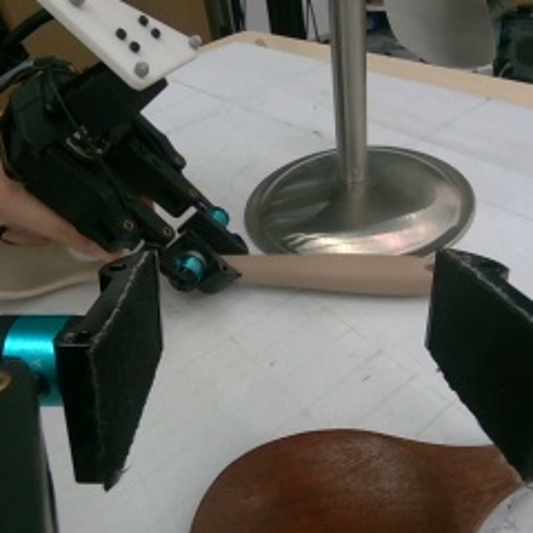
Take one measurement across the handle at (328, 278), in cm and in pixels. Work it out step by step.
Real size ≈ 2.0 cm
Opposite edges: (328, 293), (329, 255)
Size in pixels = √((329 - 328)² + (293 - 255)²) = 38 px
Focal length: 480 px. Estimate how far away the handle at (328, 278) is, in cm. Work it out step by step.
Depth = focal length · real size / size in pixels = 480 · 2.0 / 38 = 25.3 cm
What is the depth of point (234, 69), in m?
0.576
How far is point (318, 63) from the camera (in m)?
0.546
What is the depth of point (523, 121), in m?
0.367
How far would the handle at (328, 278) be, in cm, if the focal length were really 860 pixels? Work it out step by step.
Depth = focal length · real size / size in pixels = 860 · 2.0 / 38 = 45.3 cm
